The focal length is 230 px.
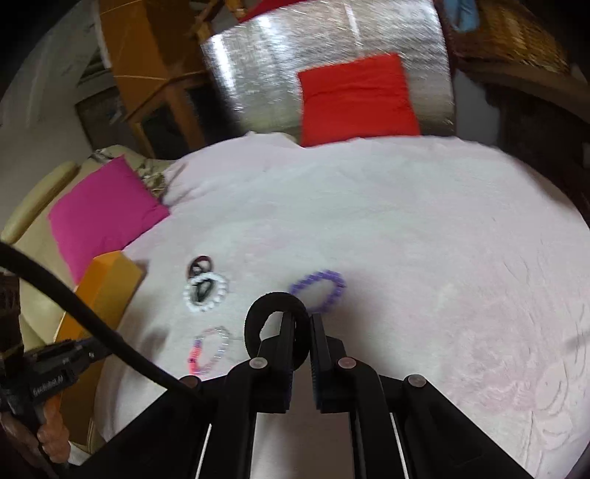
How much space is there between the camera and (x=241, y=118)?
0.916 m

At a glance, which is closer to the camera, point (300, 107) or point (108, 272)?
point (108, 272)

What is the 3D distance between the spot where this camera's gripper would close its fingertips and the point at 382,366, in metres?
0.081

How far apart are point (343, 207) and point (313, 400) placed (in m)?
0.247

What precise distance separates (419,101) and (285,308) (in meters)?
0.939

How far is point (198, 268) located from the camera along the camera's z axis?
314mm

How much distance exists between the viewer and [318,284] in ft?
0.742

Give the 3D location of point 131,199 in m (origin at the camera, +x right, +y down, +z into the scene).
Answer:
(-0.498, -0.179, 0.523)

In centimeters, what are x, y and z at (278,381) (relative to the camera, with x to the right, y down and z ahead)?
(-0.7, 4.4, 7.2)

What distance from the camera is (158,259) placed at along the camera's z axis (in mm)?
377

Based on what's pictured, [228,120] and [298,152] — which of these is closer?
[298,152]

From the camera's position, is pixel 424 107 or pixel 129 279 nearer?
pixel 129 279

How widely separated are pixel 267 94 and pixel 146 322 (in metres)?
0.981

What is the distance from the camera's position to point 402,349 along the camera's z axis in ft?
0.511

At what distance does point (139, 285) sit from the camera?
0.331 m

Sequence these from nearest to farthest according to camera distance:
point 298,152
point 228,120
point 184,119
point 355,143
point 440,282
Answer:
1. point 440,282
2. point 355,143
3. point 298,152
4. point 184,119
5. point 228,120

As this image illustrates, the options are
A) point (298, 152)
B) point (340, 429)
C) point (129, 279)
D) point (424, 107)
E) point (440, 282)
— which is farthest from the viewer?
point (424, 107)

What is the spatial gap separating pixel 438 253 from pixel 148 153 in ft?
4.264

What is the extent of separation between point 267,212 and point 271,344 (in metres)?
0.288

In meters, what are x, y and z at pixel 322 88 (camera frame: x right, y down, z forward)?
(0.085, -0.615, 0.639)

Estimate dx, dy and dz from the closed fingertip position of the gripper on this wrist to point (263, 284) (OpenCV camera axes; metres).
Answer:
(-0.040, -0.009, 0.120)

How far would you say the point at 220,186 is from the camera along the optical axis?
1.873 ft

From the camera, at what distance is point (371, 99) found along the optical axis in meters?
0.572

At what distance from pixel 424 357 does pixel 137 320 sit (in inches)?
14.46

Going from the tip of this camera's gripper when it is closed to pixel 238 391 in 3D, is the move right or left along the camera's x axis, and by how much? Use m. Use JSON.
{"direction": "left", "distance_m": 0.020}

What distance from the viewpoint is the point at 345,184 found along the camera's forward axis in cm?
35.8

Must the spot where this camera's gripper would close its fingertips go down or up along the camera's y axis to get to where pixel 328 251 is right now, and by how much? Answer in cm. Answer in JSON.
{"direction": "up", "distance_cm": 4.6}
